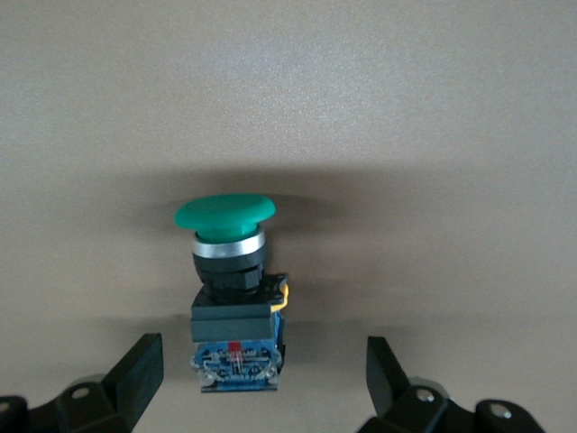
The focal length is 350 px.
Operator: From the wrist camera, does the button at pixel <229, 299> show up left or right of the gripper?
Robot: Left
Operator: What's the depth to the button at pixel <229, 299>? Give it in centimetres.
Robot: About 13.9 centimetres
